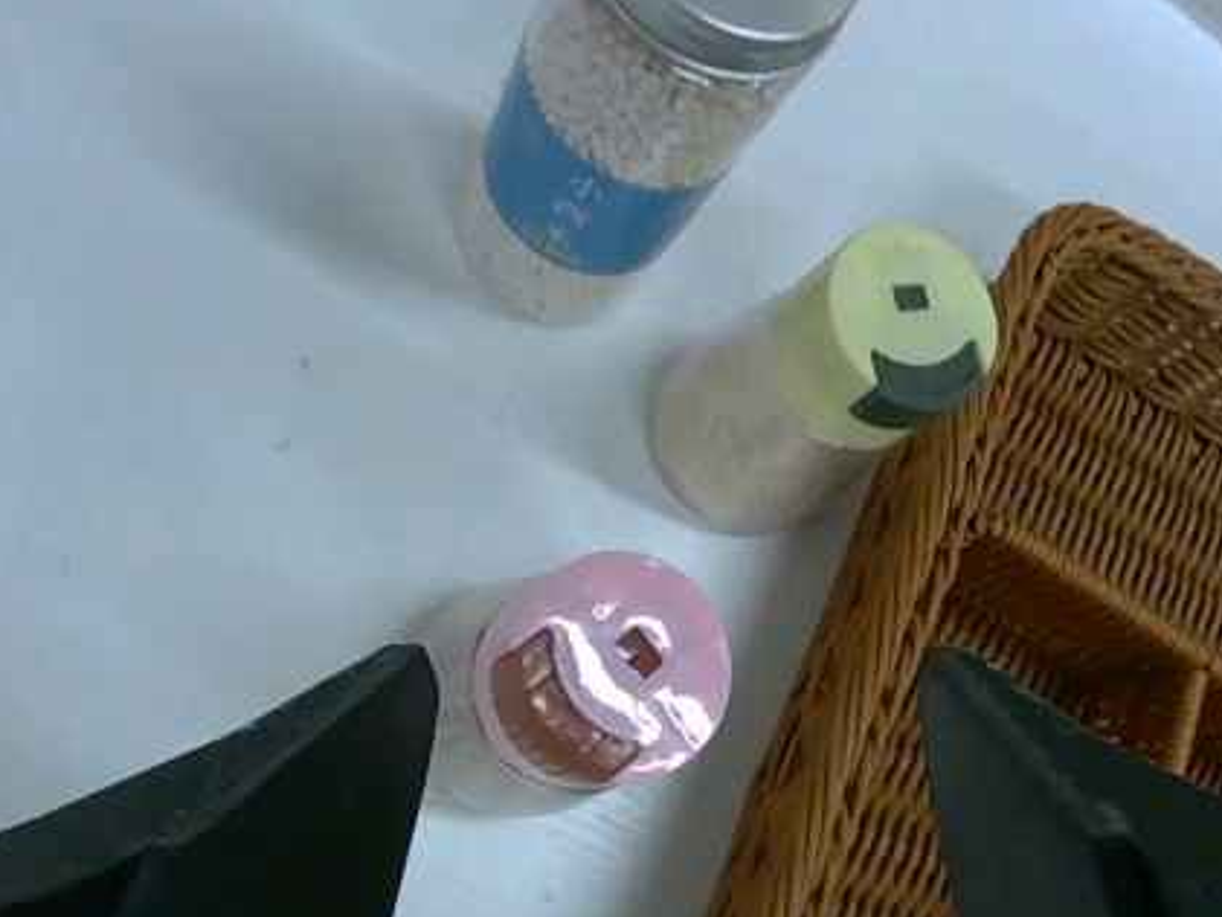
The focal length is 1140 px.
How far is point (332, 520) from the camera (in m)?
0.31
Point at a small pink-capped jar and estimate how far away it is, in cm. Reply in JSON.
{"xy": [593, 680], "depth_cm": 22.0}
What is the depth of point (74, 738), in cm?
27.8
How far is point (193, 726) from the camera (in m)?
0.29
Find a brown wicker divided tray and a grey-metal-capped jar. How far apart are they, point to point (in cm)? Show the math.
Brown wicker divided tray: pixel (805, 909), depth ≈ 27.9 cm
Grey-metal-capped jar: pixel (686, 71), depth ≈ 22.2 cm
Difference across the image ≈ 18.5 cm
Depth difference = 27.9 - 22.2 = 5.7 cm
Total distance = √(difference across the image² + depth difference²) = √(18.5² + 5.7²) = 19.4 cm
